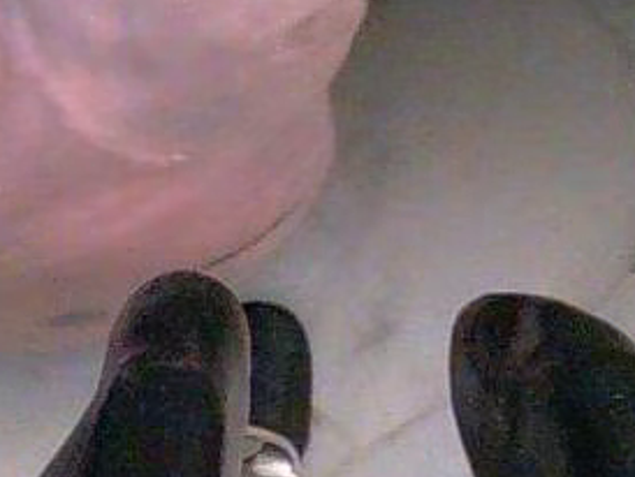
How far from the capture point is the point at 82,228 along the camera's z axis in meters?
0.390

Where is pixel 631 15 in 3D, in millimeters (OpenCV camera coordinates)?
(212, -152, 658)

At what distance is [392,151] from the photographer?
64.3cm

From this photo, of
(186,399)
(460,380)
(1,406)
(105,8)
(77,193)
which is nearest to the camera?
(186,399)

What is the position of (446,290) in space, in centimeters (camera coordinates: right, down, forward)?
(8.6, 3.6, 65.0)

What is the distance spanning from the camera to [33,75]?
0.324 meters

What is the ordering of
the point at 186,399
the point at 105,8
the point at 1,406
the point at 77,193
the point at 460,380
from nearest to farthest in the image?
the point at 186,399, the point at 460,380, the point at 105,8, the point at 77,193, the point at 1,406

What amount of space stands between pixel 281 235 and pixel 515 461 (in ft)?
1.302

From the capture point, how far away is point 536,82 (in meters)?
0.650

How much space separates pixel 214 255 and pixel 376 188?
0.213 m

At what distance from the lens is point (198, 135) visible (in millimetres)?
363

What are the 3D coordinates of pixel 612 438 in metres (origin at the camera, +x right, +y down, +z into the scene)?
(0.022, 0.015, 0.072)

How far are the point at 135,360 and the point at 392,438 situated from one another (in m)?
0.561

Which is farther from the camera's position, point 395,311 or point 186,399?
point 395,311

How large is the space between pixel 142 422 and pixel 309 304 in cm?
57.6

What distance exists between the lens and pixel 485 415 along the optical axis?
3.71 inches

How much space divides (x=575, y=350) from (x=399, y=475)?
1.825 ft

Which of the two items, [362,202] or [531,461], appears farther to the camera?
[362,202]

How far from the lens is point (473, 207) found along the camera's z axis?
65.0 centimetres

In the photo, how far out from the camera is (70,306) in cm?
45.6

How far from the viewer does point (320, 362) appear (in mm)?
635

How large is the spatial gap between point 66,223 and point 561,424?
0.333m
